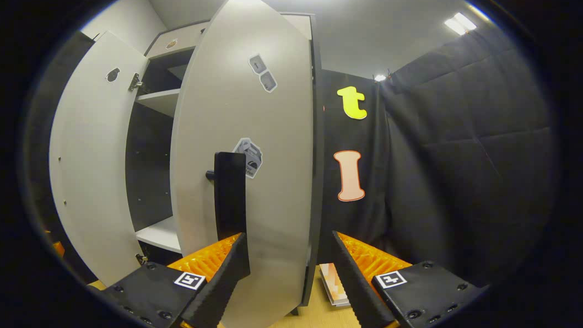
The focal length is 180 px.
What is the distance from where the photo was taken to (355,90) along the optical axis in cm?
105.0

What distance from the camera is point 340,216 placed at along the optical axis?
910 millimetres

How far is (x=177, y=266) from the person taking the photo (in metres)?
0.076

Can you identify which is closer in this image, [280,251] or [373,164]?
[280,251]

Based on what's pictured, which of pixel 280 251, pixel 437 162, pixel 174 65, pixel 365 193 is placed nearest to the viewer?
pixel 280 251

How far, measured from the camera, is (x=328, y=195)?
89.5 centimetres

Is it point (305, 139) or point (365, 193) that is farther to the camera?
point (365, 193)

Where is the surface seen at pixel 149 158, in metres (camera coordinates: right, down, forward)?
(-0.481, -0.018, 0.450)

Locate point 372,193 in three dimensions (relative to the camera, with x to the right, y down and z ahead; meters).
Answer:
(0.493, 0.202, 0.968)

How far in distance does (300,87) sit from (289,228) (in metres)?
0.323

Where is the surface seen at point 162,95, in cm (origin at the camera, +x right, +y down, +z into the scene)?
(-35.9, -21.6, 35.3)

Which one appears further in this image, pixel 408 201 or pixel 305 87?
pixel 408 201

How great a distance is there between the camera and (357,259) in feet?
0.319

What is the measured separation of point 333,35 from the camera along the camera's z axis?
104.3cm

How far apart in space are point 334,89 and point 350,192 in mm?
741

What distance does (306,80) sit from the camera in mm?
341

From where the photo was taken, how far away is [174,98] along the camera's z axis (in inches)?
15.57

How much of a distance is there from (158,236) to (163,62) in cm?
64.3

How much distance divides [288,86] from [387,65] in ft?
4.140

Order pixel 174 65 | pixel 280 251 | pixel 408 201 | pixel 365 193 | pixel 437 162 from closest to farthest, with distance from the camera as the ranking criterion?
1. pixel 280 251
2. pixel 174 65
3. pixel 437 162
4. pixel 408 201
5. pixel 365 193

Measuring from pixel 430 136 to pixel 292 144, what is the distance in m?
0.810

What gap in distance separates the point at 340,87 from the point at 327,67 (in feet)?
0.799

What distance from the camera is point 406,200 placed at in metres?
0.813
